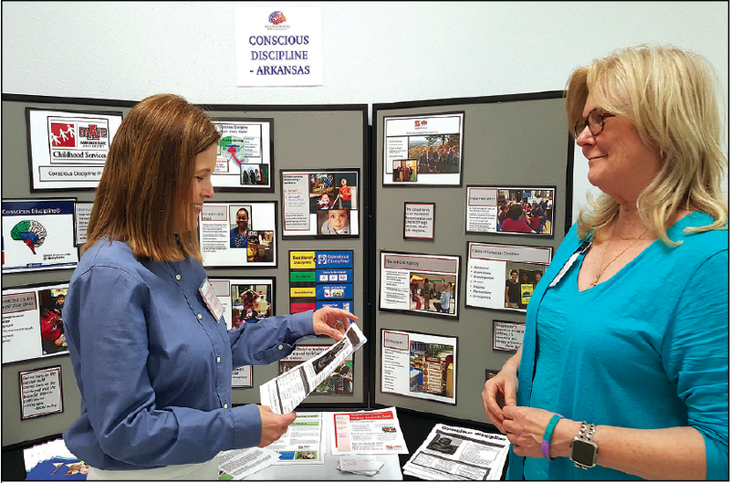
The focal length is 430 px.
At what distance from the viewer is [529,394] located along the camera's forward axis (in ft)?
3.70

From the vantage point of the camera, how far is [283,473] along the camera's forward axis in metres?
1.46

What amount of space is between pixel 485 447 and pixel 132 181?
143 cm

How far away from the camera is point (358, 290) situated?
5.89 feet

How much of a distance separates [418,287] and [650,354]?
943 millimetres

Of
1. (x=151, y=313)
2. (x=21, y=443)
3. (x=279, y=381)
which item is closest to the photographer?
(x=151, y=313)

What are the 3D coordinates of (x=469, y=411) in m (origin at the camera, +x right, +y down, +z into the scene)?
(0.40, 0.66, 1.68)

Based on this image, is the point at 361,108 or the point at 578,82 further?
the point at 361,108

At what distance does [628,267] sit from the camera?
929 millimetres

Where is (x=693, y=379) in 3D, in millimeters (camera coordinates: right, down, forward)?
(611, 256, 807)

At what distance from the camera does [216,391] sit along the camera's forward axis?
1.07 m

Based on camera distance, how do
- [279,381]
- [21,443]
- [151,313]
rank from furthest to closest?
[21,443] > [279,381] > [151,313]

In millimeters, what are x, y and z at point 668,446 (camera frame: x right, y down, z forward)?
(567, 382, 812)

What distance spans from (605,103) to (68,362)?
1.95m

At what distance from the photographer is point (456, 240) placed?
1663 millimetres

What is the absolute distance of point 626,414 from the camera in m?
0.90

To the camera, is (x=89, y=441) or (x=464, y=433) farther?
(x=464, y=433)

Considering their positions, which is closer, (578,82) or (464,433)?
(578,82)

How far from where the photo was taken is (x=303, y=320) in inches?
56.9

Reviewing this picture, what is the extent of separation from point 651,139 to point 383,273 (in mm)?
1071

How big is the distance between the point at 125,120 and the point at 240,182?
2.44ft

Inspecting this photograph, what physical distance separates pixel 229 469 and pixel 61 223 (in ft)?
3.53

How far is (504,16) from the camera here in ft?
5.53
